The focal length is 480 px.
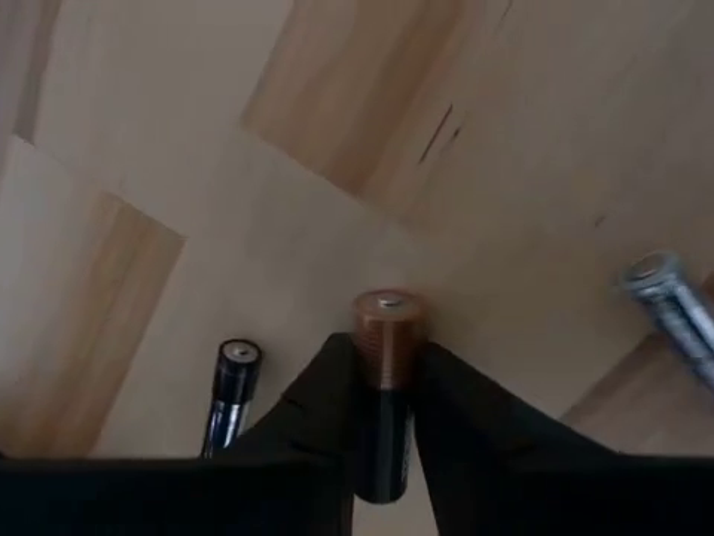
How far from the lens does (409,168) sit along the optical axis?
0.093 meters

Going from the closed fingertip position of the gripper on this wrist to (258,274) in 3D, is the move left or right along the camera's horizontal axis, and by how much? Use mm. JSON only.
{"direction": "left", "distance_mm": 27}

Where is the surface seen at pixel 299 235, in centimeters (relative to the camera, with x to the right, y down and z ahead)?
(-1.2, -0.7, 10.1)

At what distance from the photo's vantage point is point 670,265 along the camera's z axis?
91 mm

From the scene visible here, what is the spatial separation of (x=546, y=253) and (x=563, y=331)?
0.057 ft

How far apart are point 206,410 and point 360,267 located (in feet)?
0.190

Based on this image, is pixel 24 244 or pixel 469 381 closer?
pixel 469 381

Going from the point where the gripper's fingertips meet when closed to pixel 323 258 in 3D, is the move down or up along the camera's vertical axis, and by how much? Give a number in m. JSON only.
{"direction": "up", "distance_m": 0.022}

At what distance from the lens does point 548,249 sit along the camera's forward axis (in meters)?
0.094

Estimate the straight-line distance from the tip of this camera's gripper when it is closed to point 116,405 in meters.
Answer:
0.074

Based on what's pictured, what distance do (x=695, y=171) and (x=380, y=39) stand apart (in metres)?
0.060

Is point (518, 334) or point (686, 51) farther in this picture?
point (518, 334)

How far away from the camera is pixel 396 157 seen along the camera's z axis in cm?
9.2

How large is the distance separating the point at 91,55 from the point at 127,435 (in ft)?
0.317

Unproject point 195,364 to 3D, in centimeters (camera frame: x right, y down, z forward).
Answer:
(-4.0, 2.4, 11.7)

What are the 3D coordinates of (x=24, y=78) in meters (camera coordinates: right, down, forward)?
(-0.070, -0.040, 0.098)

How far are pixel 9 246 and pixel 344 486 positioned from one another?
4.05 inches

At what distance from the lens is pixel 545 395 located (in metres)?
0.105

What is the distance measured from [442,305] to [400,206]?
0.90 inches

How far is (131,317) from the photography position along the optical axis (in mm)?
115

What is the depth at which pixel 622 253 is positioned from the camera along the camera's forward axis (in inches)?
3.64

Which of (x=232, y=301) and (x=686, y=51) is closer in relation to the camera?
(x=686, y=51)

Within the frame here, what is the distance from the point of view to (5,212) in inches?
4.34

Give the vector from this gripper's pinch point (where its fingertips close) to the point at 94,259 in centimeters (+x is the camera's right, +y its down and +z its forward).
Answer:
(-6.8, -2.2, 0.1)

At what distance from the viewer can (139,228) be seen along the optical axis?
10.6 cm
